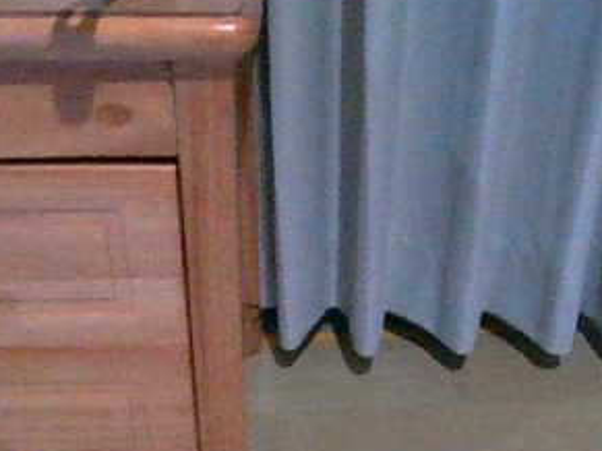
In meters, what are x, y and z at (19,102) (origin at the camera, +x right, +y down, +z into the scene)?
(-0.184, -0.079, 0.550)

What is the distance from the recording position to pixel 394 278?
3.055 feet

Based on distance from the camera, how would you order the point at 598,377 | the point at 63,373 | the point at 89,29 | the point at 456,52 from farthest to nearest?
1. the point at 598,377
2. the point at 456,52
3. the point at 63,373
4. the point at 89,29

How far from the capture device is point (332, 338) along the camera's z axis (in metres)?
1.10

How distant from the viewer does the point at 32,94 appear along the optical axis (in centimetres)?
54.8

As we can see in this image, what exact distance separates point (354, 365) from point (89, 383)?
19.74 inches

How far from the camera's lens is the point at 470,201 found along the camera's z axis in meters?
0.88

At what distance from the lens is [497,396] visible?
1013mm

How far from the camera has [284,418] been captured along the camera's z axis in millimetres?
986

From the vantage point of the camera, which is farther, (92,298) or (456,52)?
(456,52)

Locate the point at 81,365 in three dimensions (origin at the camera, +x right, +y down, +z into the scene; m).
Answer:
(-0.170, 0.109, 0.632)

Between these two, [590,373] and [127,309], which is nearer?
[127,309]

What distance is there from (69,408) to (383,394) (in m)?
0.48

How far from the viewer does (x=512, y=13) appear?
824 mm

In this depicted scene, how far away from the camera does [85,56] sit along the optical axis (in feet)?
1.74

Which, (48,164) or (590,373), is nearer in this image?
(48,164)

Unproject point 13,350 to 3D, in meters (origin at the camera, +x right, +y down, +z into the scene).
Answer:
(-0.220, 0.096, 0.625)

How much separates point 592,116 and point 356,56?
245 millimetres

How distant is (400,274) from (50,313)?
1.427 ft

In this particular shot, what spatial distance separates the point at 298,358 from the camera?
1.08 meters

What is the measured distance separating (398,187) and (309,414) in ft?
1.01

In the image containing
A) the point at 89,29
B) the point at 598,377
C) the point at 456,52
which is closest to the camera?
the point at 89,29

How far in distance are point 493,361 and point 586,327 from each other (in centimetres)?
13.5
